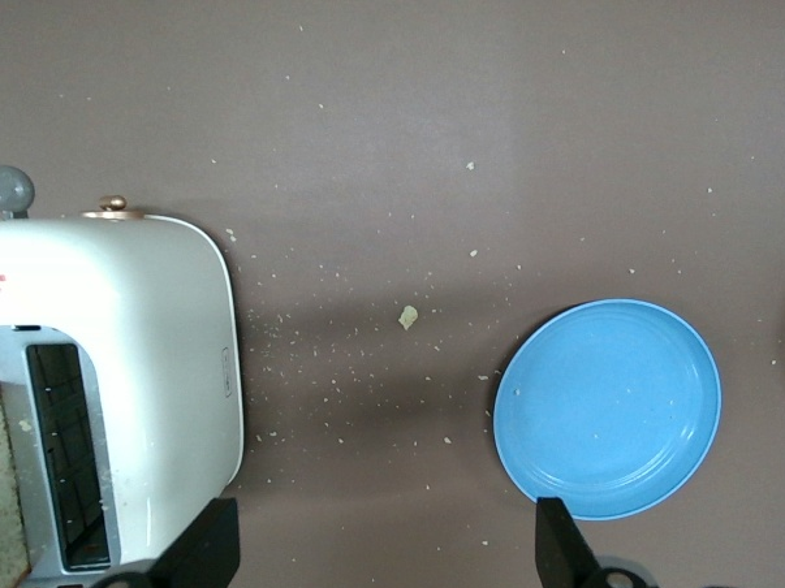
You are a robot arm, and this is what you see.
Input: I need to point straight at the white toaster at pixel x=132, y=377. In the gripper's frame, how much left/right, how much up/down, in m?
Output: Shift 0.138 metres to the left and 0.023 metres up.
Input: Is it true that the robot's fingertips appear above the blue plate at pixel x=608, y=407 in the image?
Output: No.
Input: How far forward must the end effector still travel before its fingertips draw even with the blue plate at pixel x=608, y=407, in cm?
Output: About 27.8 centimetres, forward only.
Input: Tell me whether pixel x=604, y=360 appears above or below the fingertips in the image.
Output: In the image, pixel x=604, y=360 is above the fingertips.
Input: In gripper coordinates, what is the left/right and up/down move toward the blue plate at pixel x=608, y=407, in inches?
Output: The sideways and vertical offset from the gripper's axis to the blue plate at pixel x=608, y=407 is 6.9 inches to the right and 1.7 inches down.
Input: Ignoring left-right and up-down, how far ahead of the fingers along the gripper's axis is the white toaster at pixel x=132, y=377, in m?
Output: Around 0.095 metres to go.
